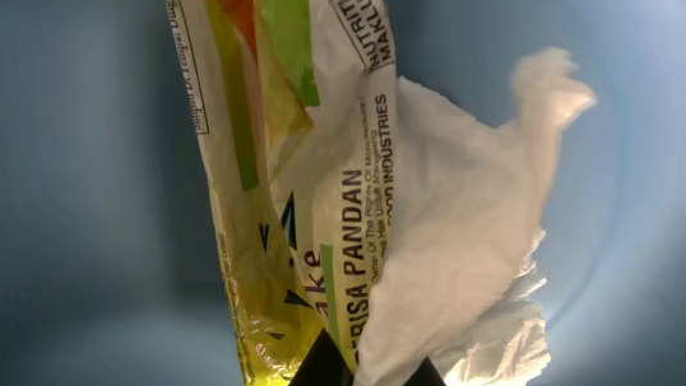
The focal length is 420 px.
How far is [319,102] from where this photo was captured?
0.07 meters

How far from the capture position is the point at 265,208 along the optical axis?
0.09 m

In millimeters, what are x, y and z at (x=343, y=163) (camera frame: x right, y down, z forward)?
(0, -5, 75)

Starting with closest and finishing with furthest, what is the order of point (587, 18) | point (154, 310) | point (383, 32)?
point (383, 32)
point (587, 18)
point (154, 310)

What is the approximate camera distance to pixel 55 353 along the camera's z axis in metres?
0.12

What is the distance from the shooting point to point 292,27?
0.231ft

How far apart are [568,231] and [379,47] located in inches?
2.87

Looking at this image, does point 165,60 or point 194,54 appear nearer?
point 194,54

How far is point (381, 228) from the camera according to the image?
0.07 m

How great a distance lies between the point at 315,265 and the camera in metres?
0.08

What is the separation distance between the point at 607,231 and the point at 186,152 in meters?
0.11

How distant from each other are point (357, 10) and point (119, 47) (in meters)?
0.07

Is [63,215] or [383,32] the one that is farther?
[63,215]

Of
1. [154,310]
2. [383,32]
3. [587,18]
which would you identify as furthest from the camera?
[154,310]

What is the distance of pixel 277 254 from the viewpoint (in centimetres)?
9.4

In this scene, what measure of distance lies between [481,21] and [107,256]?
0.12m

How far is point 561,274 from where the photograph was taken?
0.360 ft

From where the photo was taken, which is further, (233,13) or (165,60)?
(165,60)

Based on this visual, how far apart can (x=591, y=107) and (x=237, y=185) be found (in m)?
0.09

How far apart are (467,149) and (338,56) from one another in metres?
0.04

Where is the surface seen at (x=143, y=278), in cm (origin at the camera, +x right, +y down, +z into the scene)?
(-5.4, 2.3, 11.5)

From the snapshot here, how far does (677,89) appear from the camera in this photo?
91 mm

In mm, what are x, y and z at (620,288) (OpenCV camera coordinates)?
(77, 27, 111)
